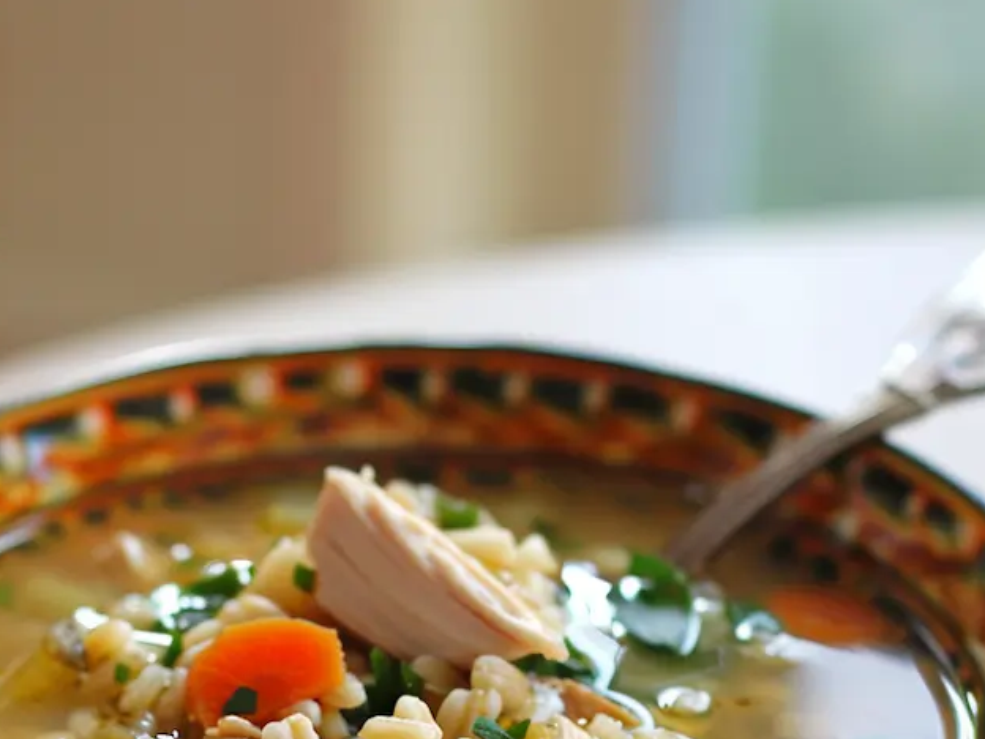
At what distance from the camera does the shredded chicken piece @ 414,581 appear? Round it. ~16 in
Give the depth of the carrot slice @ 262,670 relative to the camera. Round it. ~16 in
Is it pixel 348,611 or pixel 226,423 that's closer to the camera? pixel 348,611
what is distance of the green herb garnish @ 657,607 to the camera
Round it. ~18 in
